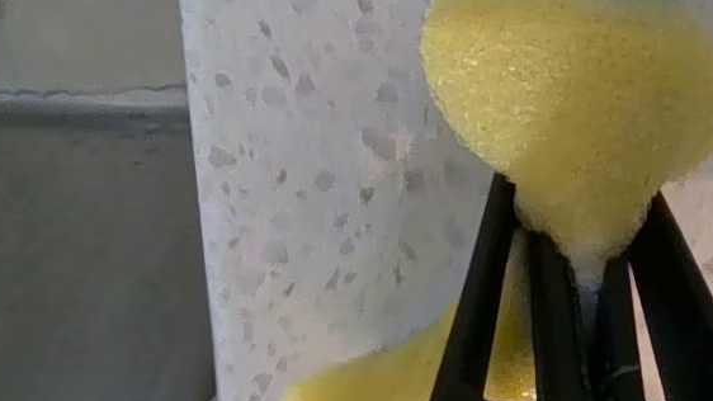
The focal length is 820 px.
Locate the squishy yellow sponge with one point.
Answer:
[577,84]

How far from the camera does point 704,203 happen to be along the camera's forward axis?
0.491 feet

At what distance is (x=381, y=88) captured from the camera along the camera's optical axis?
15.4 centimetres

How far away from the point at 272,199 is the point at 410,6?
4.6 centimetres

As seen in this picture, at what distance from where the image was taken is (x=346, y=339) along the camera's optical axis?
0.169 metres

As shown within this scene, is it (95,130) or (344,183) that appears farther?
(95,130)

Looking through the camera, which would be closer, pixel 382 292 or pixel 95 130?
pixel 382 292

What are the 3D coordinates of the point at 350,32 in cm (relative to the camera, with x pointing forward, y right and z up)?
(15.2, 0.0, 3.1)

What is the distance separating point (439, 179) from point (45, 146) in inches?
9.70

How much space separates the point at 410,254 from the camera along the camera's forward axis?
0.531 ft

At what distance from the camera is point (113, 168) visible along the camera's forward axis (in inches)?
13.81

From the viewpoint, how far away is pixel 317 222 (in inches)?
6.43

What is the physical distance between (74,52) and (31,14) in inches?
0.83

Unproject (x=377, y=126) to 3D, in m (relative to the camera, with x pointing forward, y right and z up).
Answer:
(0.156, 0.005, 0.014)

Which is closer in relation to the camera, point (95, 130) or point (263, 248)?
point (263, 248)

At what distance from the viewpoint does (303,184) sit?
16.1 centimetres

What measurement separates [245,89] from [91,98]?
218 millimetres

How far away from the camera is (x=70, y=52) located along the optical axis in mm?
352
